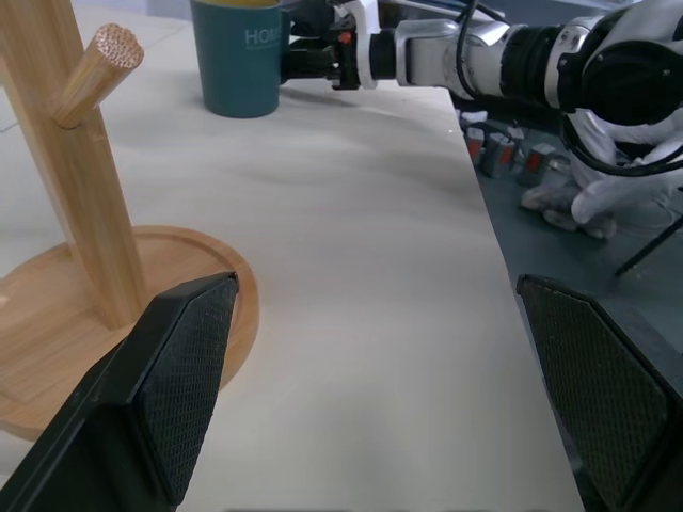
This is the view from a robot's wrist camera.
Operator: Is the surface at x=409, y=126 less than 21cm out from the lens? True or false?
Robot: false
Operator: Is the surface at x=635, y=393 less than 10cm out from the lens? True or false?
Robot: true
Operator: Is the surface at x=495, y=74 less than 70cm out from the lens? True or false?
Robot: true
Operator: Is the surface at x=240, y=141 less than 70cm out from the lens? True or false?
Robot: true
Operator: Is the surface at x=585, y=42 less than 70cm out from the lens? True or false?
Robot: true
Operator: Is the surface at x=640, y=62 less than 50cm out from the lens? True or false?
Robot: true
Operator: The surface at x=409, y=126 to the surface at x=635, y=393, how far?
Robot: The distance is about 41.9cm.
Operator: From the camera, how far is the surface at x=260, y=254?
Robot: About 26.9cm from the camera.
